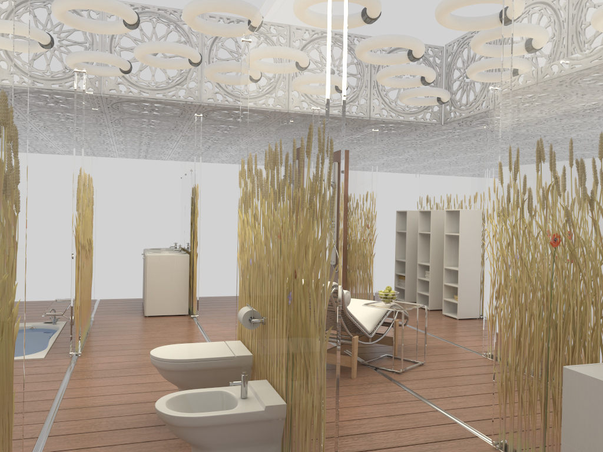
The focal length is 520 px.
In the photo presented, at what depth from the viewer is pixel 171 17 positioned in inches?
268

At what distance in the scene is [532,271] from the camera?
2725 millimetres

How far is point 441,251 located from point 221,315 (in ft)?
10.8

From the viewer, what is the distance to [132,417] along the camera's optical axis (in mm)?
3330

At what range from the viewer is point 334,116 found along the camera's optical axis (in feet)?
7.29

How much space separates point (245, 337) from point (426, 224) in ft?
16.6

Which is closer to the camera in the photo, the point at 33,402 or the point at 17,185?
the point at 17,185

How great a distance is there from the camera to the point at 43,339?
218 inches

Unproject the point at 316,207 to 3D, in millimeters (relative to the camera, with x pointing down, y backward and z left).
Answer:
(-78, -2205, -63)

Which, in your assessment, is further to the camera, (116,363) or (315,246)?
(116,363)

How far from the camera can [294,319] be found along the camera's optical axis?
2.47 metres

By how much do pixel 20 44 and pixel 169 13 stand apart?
524 centimetres

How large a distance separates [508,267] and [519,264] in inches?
3.6

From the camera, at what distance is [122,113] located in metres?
7.71

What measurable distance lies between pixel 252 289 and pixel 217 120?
526 centimetres

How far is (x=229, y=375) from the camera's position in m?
3.27

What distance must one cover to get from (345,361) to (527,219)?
2.09 meters

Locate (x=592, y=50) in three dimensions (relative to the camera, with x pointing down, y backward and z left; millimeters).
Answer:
(-805, -2391, -1330)

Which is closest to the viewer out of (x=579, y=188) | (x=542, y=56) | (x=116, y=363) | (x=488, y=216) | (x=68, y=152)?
(x=579, y=188)

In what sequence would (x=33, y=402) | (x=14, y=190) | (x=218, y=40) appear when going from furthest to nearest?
(x=218, y=40) > (x=33, y=402) > (x=14, y=190)

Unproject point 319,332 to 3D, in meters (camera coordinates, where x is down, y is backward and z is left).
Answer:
(0.44, -2.14, -0.07)

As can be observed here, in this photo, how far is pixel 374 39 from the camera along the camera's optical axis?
16.8ft
